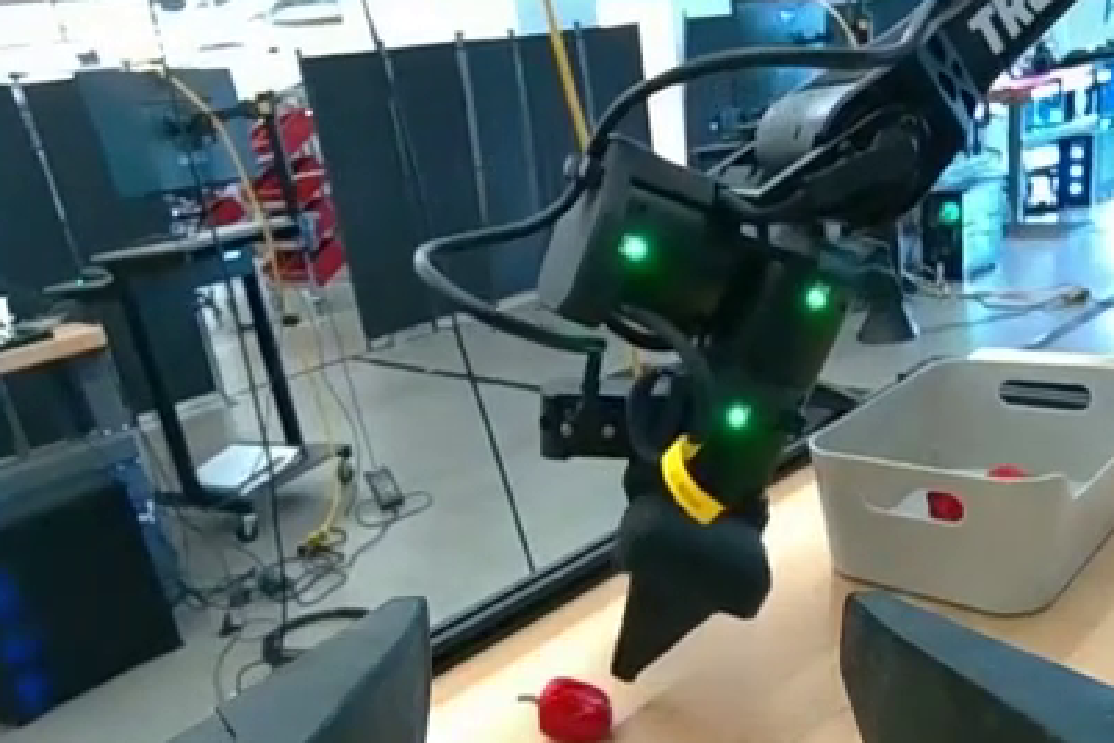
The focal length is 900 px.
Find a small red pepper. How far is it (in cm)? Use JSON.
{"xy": [575, 708], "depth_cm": 43.7}
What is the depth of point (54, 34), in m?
3.703
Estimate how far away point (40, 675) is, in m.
2.440
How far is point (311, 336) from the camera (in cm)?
491.5
